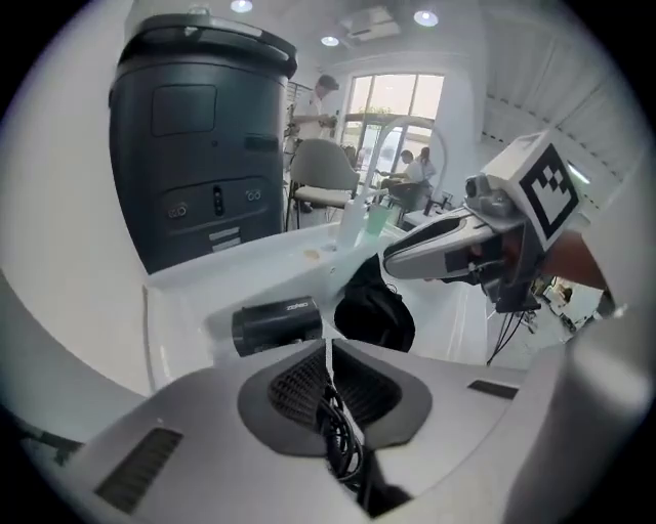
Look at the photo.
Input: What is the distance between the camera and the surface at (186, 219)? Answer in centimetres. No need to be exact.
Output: 32 cm
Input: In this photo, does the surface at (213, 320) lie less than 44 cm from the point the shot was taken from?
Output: yes
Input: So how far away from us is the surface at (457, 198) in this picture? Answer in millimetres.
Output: 3139 mm
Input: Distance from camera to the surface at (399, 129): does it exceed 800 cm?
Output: no
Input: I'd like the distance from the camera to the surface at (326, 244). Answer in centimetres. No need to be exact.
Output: 39 cm
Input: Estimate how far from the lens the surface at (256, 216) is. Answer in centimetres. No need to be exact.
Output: 50 cm
